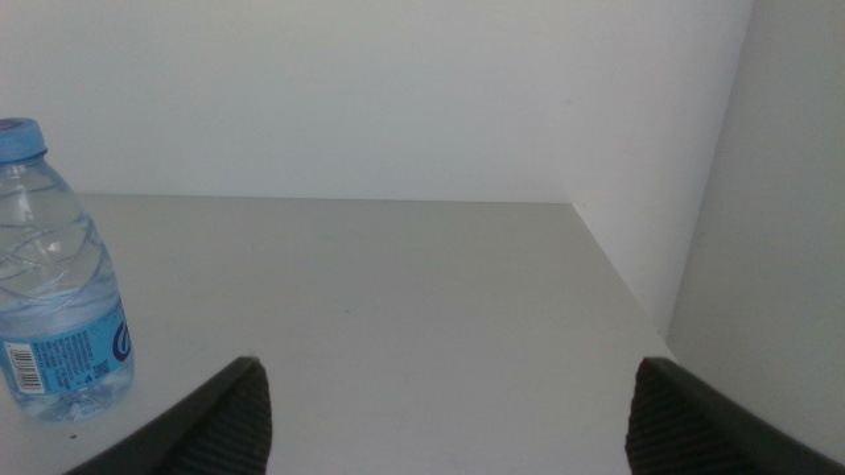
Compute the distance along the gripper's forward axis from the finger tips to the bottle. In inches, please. 6.7 in
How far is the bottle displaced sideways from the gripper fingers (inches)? left by 7.5 in
